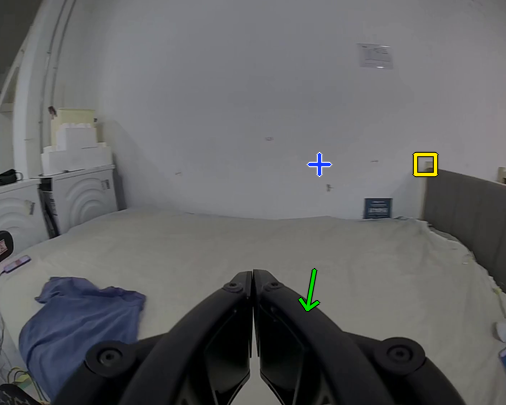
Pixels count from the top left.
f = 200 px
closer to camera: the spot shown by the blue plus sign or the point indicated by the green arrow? The point indicated by the green arrow.
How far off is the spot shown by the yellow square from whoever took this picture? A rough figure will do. About 901 mm.
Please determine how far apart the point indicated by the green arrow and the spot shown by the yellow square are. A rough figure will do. About 1311 mm.
